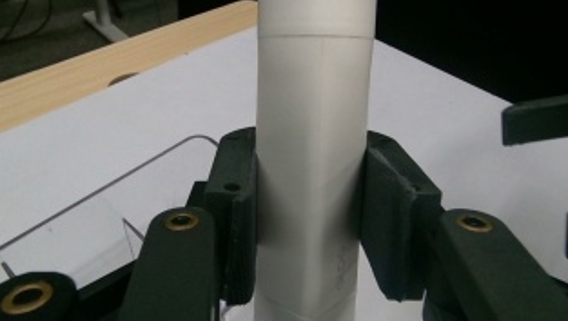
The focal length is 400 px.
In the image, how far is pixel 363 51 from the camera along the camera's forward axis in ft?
0.30

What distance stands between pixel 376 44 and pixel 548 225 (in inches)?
10.34

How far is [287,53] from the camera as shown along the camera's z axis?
8.8cm

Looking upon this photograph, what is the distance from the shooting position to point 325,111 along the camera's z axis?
8.9cm

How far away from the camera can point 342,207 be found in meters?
0.09

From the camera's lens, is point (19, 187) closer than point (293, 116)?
No

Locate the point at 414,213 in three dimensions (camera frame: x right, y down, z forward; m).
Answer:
(0.025, 0.010, 0.075)

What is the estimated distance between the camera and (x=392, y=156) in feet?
0.29

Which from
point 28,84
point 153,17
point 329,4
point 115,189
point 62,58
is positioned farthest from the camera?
point 153,17

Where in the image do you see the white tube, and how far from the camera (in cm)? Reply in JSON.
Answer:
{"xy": [314, 124], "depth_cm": 8.8}

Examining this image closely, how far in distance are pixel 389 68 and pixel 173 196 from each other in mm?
327

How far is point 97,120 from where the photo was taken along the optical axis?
1.020 feet

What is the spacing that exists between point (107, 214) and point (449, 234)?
0.402 feet

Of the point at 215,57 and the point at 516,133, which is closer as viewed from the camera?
the point at 516,133

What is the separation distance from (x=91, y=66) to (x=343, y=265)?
0.39 meters

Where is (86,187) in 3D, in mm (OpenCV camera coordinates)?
(-134, 18, 264)

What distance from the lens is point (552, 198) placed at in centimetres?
31.2

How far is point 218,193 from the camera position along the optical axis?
0.07m
